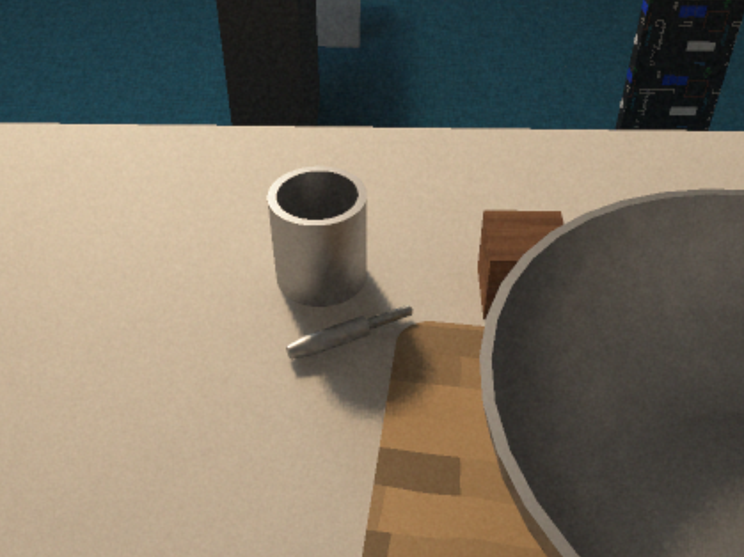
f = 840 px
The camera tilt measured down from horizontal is 42 deg.
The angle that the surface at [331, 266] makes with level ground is 89 deg.
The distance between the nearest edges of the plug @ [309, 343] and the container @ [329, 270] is 14 mm.
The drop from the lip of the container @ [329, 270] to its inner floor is 35 mm.
